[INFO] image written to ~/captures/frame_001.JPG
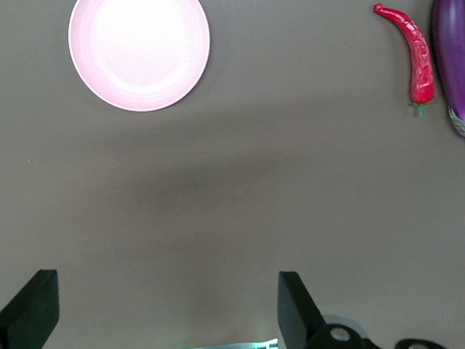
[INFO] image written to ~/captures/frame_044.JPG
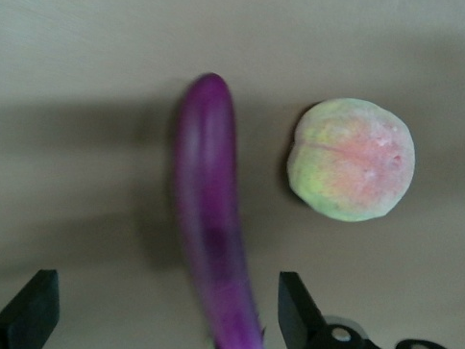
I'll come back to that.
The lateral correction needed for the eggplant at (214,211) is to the right.
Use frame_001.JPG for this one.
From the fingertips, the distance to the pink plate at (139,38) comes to 17.0 inches.
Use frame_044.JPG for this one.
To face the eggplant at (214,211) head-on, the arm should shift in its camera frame up.
